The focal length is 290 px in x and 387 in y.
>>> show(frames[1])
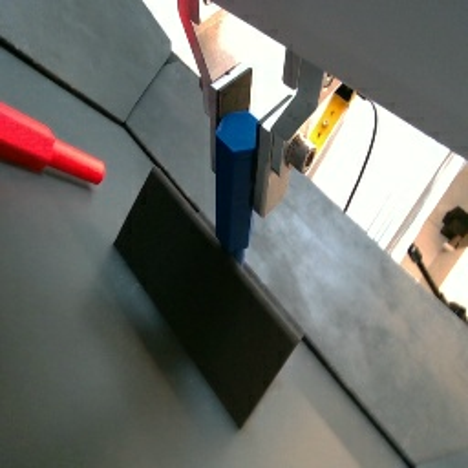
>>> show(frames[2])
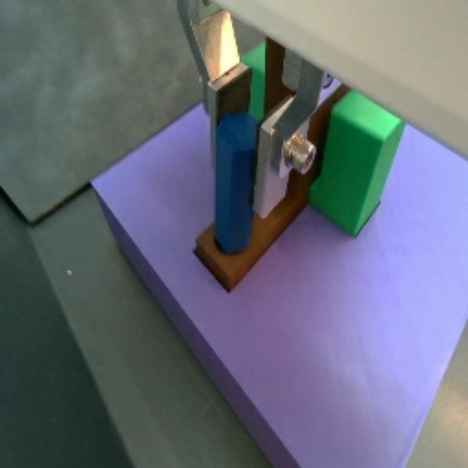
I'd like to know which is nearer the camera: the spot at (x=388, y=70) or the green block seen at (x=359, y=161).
The spot at (x=388, y=70).
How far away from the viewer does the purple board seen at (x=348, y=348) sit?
5.6 inches.
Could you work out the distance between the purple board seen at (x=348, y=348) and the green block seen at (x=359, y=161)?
2.9 inches.
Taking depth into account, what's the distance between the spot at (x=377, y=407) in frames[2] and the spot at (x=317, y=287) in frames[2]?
2.0 inches.
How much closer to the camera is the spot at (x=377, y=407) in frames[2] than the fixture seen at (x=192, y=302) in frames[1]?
1.5 inches.
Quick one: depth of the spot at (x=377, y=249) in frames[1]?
17.8 inches.
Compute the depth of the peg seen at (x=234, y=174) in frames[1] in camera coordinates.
5.0 inches.
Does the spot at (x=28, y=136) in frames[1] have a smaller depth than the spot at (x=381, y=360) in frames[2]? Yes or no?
No.
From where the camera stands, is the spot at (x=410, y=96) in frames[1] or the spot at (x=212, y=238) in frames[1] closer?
The spot at (x=410, y=96) in frames[1].
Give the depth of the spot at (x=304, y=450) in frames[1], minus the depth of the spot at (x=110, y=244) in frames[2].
-3.1 inches.
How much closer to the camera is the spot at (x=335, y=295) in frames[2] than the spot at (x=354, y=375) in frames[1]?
7.5 inches.
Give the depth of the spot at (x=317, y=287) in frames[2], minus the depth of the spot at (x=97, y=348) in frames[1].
1.6 inches.
